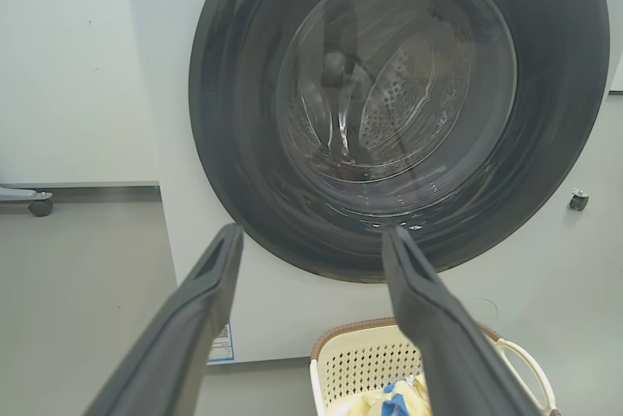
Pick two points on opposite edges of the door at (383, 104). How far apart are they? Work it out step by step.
True size ≈ 46.7 cm
Edge pixels: (189, 104), (598, 104)
Size in pixels = 598 - 189 = 409 px
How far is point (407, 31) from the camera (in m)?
0.430
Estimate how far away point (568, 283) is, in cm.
85.2
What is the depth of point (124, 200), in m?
1.163
